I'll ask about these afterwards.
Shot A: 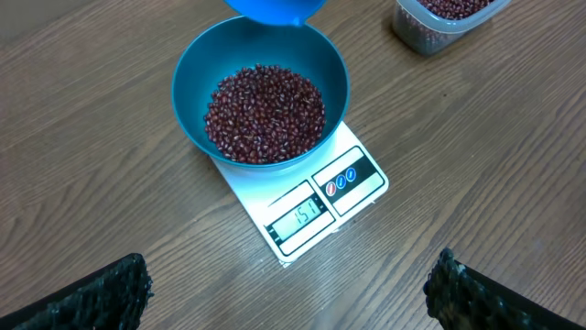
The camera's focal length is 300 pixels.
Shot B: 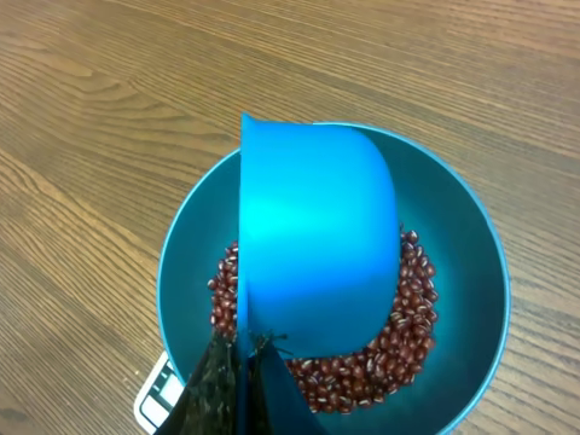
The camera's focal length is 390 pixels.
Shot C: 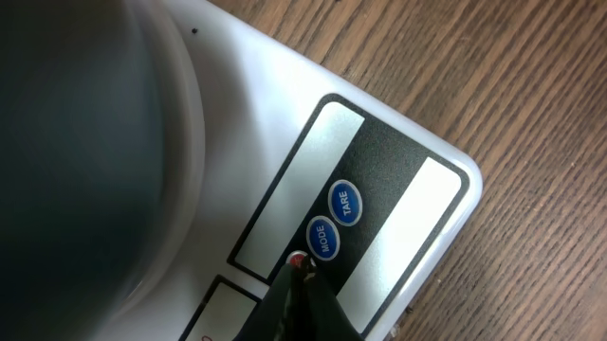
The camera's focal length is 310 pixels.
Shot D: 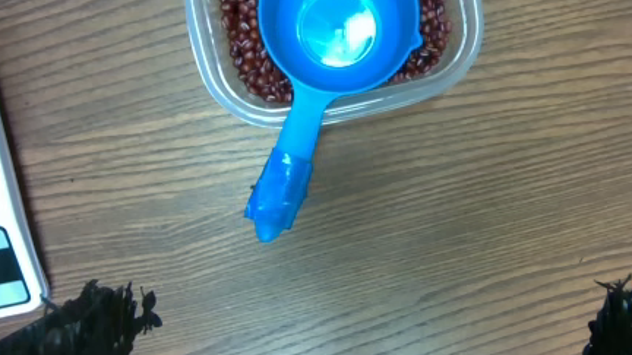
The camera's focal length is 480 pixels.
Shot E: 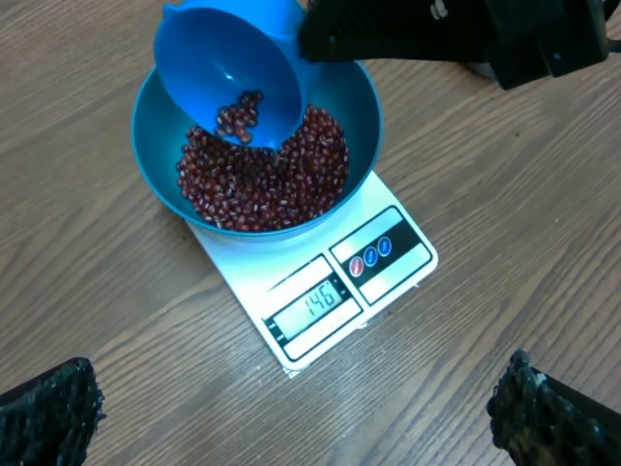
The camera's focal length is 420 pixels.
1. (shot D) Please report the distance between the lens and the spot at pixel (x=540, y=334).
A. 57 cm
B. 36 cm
B
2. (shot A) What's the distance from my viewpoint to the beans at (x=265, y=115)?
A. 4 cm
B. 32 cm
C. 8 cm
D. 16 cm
B
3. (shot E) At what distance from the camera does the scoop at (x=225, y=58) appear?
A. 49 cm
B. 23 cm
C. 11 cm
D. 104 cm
B
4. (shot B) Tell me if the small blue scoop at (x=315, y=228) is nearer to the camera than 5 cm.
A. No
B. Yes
A
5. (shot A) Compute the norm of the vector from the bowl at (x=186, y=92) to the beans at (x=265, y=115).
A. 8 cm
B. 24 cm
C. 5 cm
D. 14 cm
A
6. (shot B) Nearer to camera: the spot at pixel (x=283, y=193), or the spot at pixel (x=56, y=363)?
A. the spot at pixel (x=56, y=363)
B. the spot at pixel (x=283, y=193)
B
